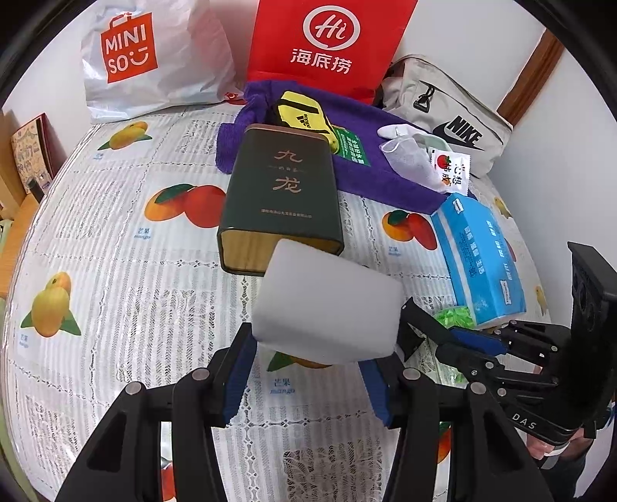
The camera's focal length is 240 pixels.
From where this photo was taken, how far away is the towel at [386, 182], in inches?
9.4 in
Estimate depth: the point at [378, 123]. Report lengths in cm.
35.1 cm
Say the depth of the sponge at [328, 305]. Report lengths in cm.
7.3 cm
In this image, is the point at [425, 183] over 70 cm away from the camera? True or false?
false
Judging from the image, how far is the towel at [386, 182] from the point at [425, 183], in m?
0.099 m
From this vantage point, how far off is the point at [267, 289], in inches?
2.8 in
